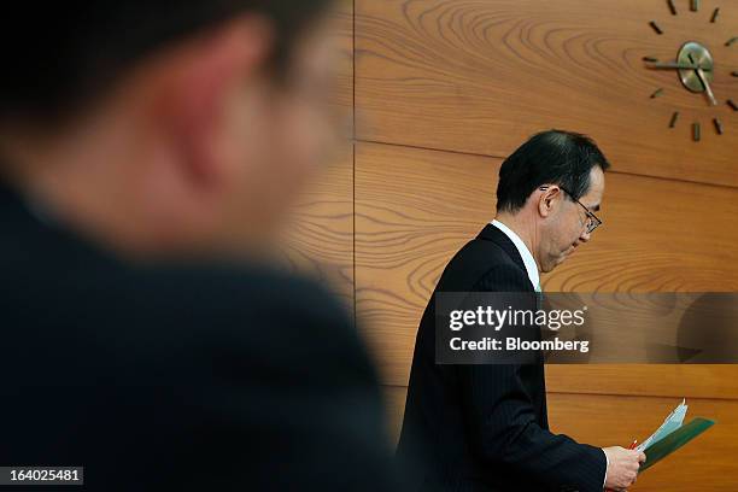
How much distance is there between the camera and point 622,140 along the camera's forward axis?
25.8 feet

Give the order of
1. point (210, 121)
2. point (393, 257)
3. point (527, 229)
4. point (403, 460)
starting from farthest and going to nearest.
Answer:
point (393, 257)
point (527, 229)
point (403, 460)
point (210, 121)

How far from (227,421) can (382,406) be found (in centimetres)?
10

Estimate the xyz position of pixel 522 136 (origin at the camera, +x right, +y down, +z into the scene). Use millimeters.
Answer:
(492, -349, 7402)

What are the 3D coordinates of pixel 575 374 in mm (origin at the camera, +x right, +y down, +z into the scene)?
(676, 420, 7559)

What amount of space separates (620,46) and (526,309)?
3942mm

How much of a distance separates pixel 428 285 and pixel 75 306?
5.79 metres

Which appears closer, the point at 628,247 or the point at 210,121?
the point at 210,121

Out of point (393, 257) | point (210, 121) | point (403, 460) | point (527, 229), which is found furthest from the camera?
point (393, 257)

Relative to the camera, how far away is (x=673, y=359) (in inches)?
315

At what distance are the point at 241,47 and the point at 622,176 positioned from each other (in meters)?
6.62

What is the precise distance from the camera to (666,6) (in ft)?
26.8

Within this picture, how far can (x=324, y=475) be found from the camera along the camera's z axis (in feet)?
4.14

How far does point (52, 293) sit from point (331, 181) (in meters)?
5.50

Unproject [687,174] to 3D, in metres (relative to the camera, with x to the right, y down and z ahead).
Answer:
(1.12, -0.25, 8.11)

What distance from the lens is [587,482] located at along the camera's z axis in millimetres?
4125

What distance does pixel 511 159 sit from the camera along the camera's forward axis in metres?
4.75

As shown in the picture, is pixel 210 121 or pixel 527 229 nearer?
pixel 210 121

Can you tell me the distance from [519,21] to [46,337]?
249 inches

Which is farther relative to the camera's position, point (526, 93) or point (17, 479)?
point (526, 93)

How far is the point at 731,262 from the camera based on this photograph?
8234 mm

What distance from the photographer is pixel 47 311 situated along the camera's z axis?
49.6 inches

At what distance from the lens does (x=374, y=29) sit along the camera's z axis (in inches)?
271
